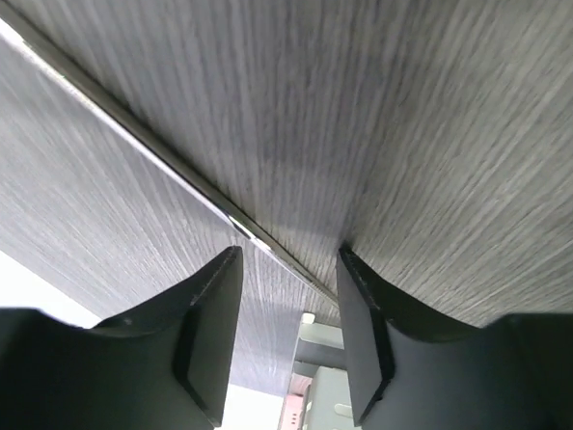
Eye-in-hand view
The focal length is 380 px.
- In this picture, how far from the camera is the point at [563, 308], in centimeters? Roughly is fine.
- That's 14 centimeters.
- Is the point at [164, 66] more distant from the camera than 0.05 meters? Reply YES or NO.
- YES.
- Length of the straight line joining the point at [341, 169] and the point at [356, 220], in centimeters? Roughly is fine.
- It's about 3 centimeters.
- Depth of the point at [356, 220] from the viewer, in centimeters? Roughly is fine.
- The point at [356, 220] sits about 13 centimeters away.
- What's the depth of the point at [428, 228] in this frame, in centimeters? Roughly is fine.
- Roughly 12 centimeters from the viewpoint.
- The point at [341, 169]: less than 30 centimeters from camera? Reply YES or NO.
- YES.
